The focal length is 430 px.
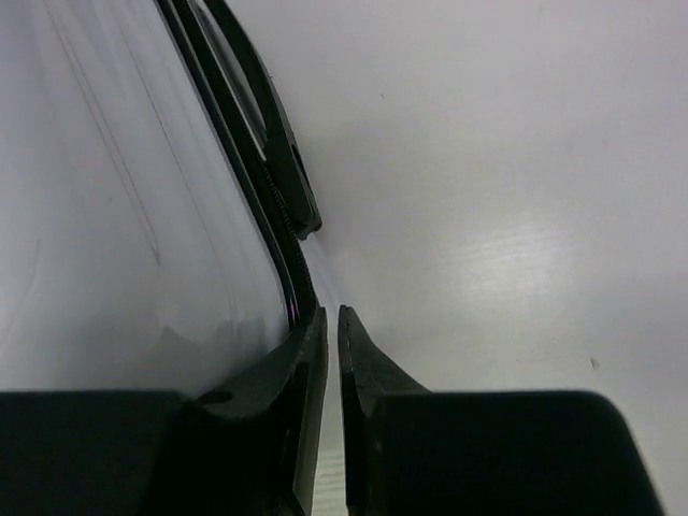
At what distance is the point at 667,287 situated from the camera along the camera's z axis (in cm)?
22.8

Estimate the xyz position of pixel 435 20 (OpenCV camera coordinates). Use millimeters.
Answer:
(60, -160, 280)

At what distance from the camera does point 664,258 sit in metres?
0.230

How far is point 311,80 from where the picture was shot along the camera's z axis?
0.295 metres

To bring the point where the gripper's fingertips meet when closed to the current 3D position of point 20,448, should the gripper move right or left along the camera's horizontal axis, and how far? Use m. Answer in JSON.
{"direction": "left", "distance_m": 0.019}

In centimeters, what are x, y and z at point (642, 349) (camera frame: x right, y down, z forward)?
(16.0, 4.8, 22.7)

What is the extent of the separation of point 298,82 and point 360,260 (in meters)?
0.135

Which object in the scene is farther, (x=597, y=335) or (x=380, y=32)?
(x=380, y=32)

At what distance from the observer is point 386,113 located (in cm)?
28.0

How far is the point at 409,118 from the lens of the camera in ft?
0.906

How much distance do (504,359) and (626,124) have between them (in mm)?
154

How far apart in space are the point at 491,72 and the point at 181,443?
0.952 feet

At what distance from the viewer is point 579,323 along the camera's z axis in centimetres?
23.7

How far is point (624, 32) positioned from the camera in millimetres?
250

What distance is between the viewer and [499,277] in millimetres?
251

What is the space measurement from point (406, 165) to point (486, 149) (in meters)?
0.050

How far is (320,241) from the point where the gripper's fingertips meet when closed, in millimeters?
136

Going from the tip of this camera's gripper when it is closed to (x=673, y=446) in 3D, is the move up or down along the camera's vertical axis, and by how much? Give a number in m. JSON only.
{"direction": "down", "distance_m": 0.077}

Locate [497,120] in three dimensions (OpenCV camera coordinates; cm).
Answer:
(9.4, -8.7, 26.3)

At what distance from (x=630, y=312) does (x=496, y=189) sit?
10.0 centimetres

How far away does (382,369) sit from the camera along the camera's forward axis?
0.094 m

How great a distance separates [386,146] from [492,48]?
0.299ft

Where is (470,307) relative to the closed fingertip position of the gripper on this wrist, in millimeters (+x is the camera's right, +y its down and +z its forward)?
(79, 9, 104)
